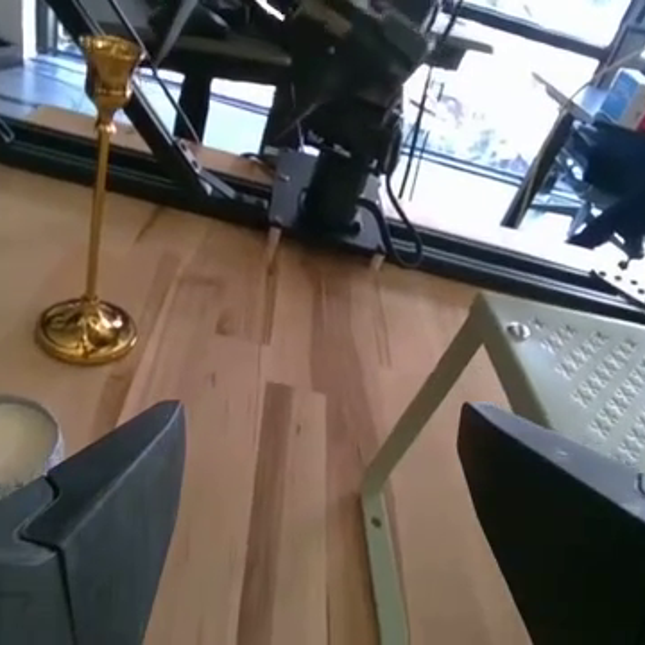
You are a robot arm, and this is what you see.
How far ahead of the fingertips is the gold candlestick holder @ (85, 330), measured along the gripper's pointing direction? Give it in cm. Roughly is fine. Number only.
Answer:
26
Please report the left/right offset of the gold candlestick holder @ (85, 330) from the gripper. Give it in cm. Roughly is fine.
Answer:
left 14
